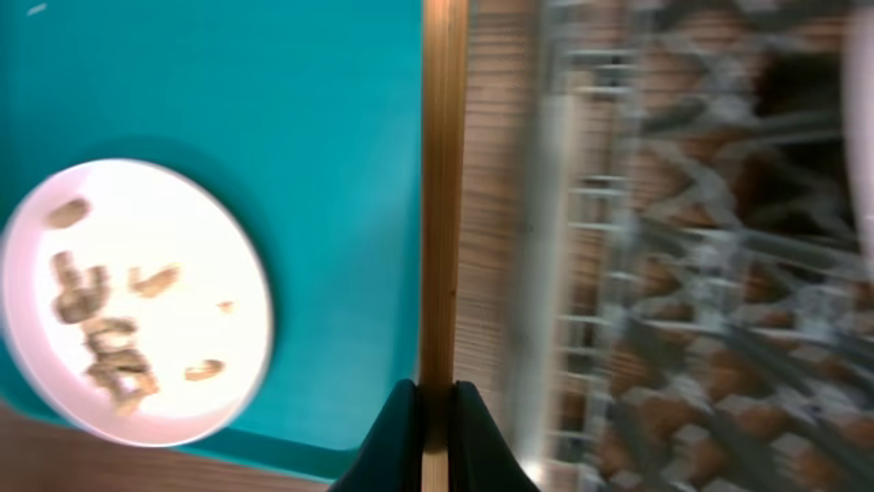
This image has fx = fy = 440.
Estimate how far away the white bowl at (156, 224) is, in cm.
29.1
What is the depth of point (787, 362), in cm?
24.3
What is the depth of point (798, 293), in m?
0.236
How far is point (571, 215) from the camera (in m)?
0.247
